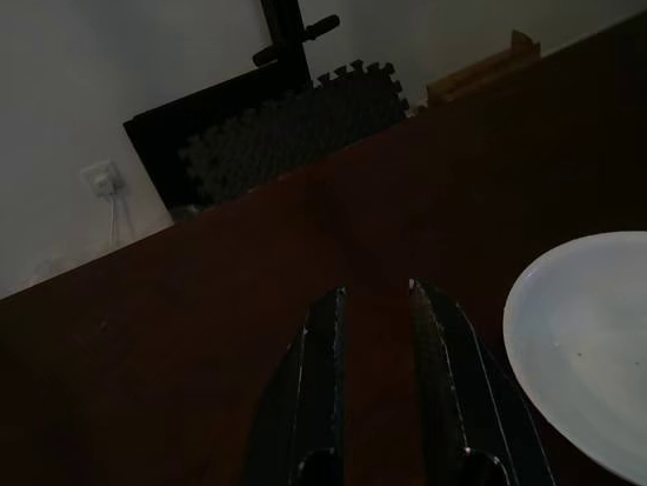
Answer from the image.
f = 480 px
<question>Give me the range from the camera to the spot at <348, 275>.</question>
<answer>0.349 m</answer>
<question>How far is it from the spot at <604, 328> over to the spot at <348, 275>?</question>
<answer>0.165 m</answer>
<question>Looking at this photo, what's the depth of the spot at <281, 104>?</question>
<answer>1.065 m</answer>
